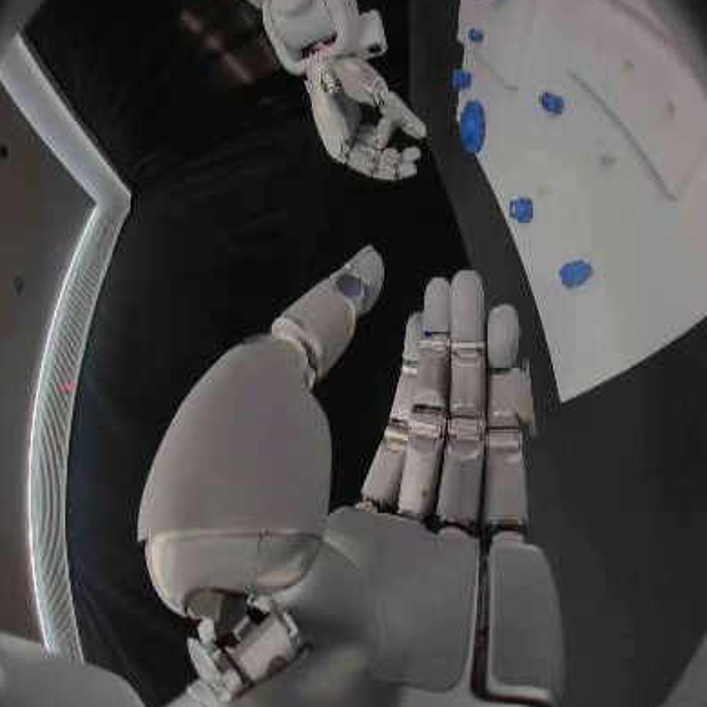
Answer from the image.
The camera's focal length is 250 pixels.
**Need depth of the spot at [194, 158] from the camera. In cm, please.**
115.0 centimetres.

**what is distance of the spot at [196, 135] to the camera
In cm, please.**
106.2 centimetres.

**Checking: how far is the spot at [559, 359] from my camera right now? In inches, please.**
7.5 inches.

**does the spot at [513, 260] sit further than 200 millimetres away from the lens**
Yes.

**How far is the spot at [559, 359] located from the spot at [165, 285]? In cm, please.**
117.9 centimetres.

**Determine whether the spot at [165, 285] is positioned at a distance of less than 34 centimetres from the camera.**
No.

